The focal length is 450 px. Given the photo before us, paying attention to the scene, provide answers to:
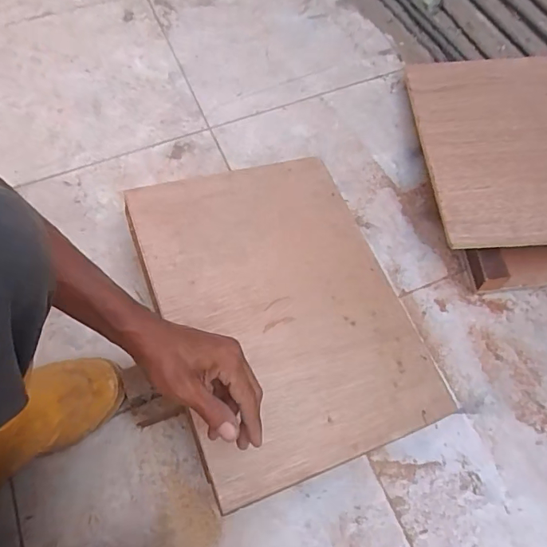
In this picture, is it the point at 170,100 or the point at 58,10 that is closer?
the point at 170,100

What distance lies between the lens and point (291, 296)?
0.552m

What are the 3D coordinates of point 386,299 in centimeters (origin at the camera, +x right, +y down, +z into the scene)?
(14.5, 3.3, 57.7)

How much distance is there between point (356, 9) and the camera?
3.059 ft

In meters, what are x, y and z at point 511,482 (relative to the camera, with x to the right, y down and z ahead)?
(0.284, 0.249, 0.535)

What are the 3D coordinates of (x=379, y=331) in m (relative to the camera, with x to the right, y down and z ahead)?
(0.131, 0.071, 0.553)

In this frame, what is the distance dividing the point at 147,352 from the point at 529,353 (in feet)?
1.677

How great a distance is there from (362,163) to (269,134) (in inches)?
6.55

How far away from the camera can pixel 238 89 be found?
80.8cm

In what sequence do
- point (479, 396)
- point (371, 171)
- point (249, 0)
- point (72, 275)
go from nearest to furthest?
point (72, 275)
point (479, 396)
point (371, 171)
point (249, 0)

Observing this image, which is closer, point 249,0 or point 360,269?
point 360,269

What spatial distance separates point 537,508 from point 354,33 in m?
0.851

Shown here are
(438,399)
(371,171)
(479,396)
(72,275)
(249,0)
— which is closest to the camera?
(72,275)

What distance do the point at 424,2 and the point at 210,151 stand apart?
0.545 m

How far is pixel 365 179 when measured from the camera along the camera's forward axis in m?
0.729

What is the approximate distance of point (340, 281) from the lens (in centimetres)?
57.7

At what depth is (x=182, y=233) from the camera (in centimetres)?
56.9

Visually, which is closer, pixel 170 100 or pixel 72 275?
pixel 72 275

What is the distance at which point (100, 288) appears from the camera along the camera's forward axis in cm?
37.5

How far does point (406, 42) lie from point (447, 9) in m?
0.118

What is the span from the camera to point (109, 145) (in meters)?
0.745

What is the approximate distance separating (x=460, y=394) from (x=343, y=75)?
1.939ft

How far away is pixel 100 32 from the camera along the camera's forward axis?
87.5 centimetres
